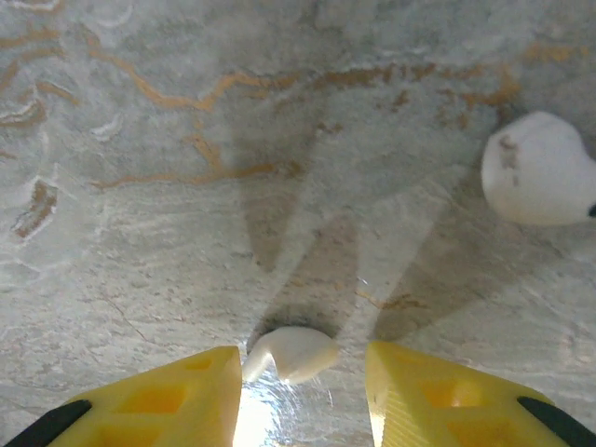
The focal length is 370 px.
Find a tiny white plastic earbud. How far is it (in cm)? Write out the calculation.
Pixel: (538, 169)
Edges: (538, 112), (538, 224)
Size in pixels = 224 - 112 = 112 px
Real size: about 1.6 cm
Depth = focal length * real size / size in pixels = 370 * 1.6 / 112 = 5.3 cm
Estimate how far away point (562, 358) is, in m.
0.084
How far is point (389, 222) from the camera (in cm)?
7.2
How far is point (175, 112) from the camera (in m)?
0.067
